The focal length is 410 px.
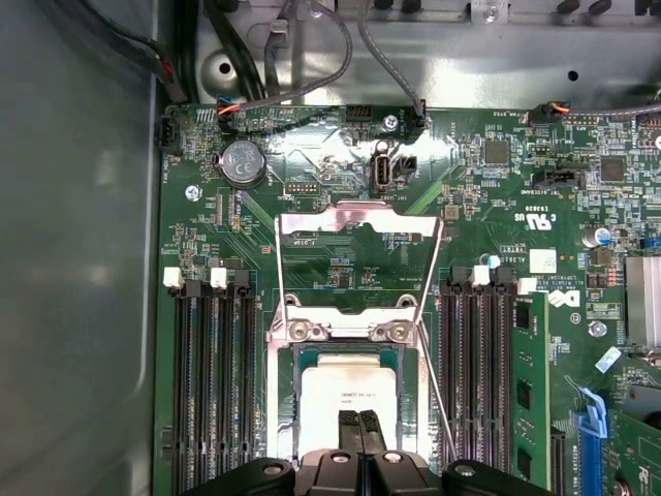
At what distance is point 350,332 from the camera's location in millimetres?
189

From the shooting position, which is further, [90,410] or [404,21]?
[404,21]

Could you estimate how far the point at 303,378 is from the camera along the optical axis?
0.606 feet

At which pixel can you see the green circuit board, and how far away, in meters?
[311,155], 0.198 meters

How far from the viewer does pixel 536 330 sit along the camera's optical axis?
16.9cm

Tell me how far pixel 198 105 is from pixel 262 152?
0.041 metres

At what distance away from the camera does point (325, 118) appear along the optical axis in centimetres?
19.9

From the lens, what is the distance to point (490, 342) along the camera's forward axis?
0.191 m

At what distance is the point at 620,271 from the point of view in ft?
0.649

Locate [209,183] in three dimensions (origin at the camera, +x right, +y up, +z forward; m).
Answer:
(-0.058, 0.034, 0.196)

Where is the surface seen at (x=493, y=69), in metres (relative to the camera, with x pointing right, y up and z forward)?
(0.087, 0.098, 0.215)

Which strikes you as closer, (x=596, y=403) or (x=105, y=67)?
(x=105, y=67)

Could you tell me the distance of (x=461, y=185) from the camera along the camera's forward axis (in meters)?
0.198

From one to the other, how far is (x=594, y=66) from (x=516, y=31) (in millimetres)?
45

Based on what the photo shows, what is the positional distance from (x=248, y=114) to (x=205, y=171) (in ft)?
0.114

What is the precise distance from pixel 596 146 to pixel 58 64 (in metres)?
0.228

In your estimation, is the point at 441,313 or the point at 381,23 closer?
the point at 441,313

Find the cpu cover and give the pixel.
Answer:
(356, 219)

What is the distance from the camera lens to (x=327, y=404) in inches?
7.25
